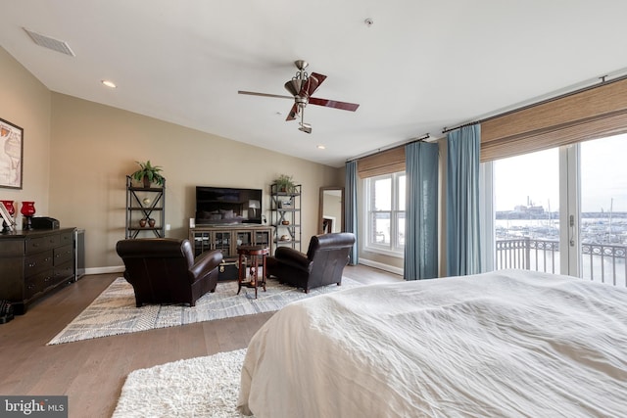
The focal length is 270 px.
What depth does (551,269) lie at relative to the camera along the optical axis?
3.31 meters

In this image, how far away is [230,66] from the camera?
309 centimetres

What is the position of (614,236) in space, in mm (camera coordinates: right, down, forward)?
(3022, 275, 2678)

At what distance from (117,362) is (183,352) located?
0.48 m

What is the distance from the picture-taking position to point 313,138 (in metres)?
5.26

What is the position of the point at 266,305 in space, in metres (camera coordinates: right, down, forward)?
(-0.59, 1.23, 3.37)

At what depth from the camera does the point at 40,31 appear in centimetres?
296

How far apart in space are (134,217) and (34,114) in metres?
2.15

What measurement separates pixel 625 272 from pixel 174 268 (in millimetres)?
4699

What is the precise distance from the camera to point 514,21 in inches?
77.4

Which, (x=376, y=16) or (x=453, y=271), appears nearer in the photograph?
(x=376, y=16)

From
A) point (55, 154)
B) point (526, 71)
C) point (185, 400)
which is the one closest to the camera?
point (185, 400)

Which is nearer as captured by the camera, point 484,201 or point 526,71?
point 526,71

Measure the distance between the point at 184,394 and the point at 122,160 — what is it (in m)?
4.95

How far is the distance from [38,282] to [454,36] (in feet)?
17.2

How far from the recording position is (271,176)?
6.56 metres

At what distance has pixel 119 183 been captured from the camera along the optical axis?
16.9 ft

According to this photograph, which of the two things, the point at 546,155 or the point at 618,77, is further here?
the point at 546,155

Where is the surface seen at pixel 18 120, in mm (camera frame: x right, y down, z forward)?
(-4162, -1242, 3762)

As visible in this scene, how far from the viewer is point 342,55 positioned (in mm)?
2613

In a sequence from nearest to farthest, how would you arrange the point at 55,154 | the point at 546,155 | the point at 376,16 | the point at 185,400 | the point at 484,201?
the point at 185,400, the point at 376,16, the point at 546,155, the point at 484,201, the point at 55,154

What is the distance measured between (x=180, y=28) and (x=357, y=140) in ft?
11.0

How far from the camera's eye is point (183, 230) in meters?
5.67
